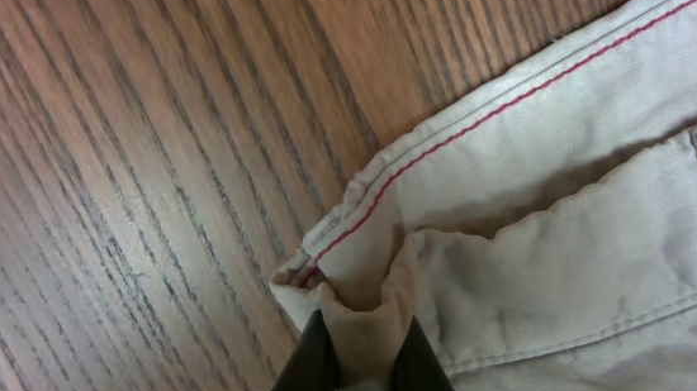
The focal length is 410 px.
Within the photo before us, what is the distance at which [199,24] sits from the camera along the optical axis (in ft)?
0.307

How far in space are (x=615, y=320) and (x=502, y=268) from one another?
3.2 cm

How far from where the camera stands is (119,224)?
0.329 ft

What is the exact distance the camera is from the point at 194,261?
0.102 metres

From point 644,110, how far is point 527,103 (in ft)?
0.091

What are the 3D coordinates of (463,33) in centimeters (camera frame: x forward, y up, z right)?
(9.3, 3.7, 2.6)

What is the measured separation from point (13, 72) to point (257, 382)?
93 millimetres

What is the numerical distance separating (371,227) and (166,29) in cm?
6.5

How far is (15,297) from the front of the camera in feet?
0.339

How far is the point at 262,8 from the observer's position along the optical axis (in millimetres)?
93

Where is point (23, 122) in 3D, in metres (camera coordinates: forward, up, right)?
(0.097, 0.017, -0.075)

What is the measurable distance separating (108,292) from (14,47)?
0.060m

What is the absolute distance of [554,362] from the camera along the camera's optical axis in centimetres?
10.2

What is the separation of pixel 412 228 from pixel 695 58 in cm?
7.7

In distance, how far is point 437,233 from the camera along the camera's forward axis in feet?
0.322

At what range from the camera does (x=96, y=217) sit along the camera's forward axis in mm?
100

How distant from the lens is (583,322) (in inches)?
3.91

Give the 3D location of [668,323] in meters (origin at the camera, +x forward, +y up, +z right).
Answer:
(0.099, -0.032, 0.080)
